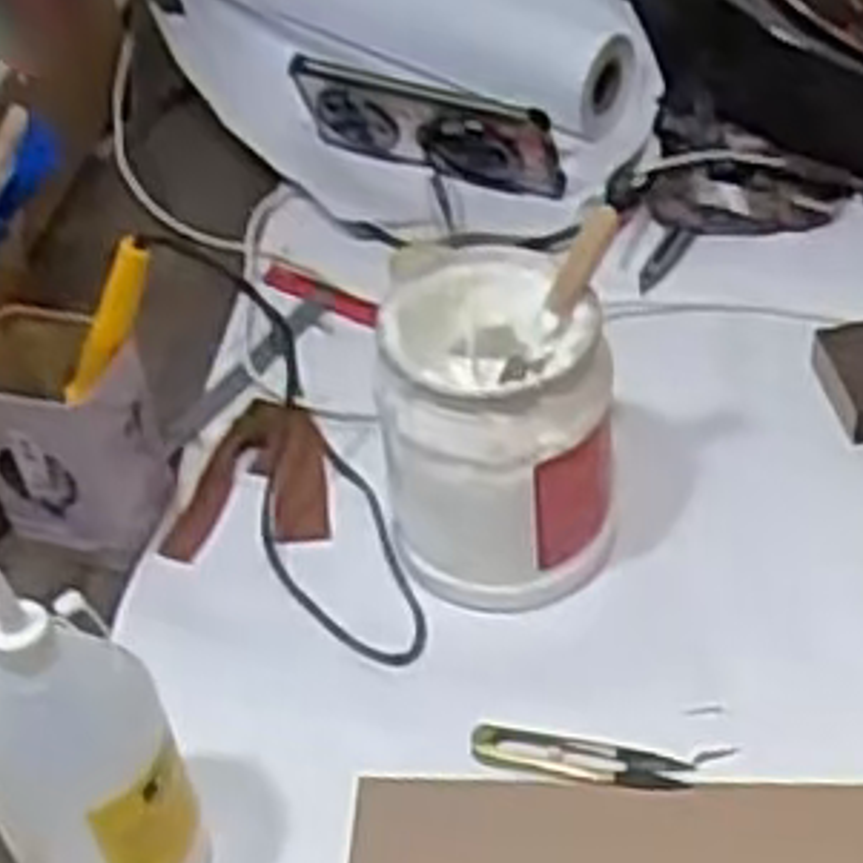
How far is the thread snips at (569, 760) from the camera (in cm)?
79.9
